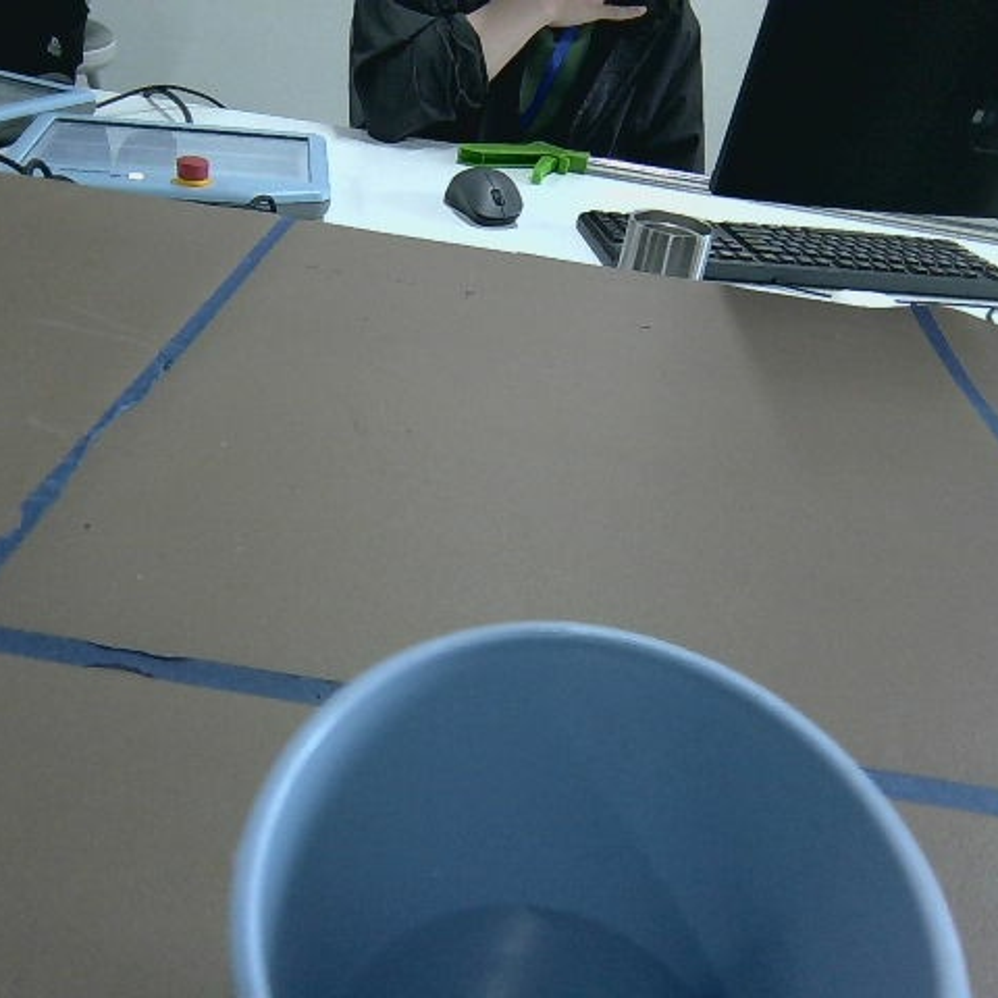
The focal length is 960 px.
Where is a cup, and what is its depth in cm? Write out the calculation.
Pixel: (668, 244)
Edge pixels: (625, 237), (708, 249)
Size in pixels = √((708 - 625)² + (249 - 237)²) = 84 px
True size ≈ 5.4 cm
Distance from the camera = focal length · true size / size in pixels = 960 · 5.4 / 84 = 61.7 cm
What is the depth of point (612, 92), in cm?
124.9
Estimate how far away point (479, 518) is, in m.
0.36
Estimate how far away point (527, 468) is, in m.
0.39
